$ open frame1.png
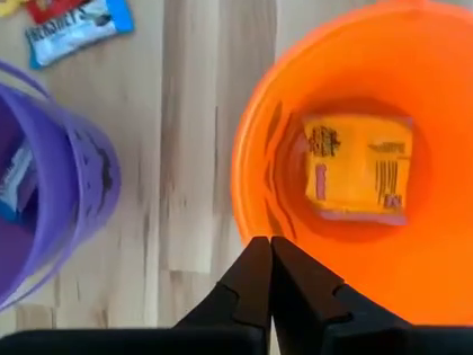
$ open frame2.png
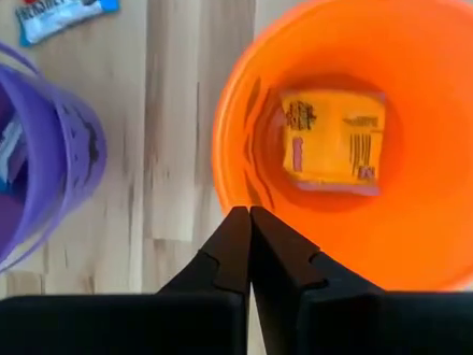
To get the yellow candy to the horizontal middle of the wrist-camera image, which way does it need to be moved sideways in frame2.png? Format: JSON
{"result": "left"}
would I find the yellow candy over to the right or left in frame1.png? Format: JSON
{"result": "right"}
